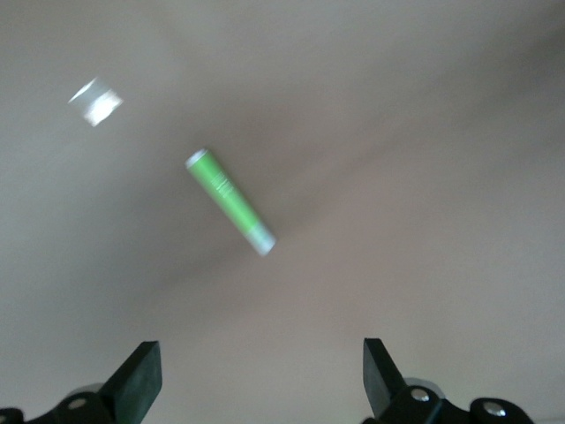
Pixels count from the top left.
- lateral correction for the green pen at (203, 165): left
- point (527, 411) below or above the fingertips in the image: below
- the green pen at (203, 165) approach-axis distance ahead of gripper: 19 centimeters
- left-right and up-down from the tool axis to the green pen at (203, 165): left by 7 centimeters; up by 10 centimeters
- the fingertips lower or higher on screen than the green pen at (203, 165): lower
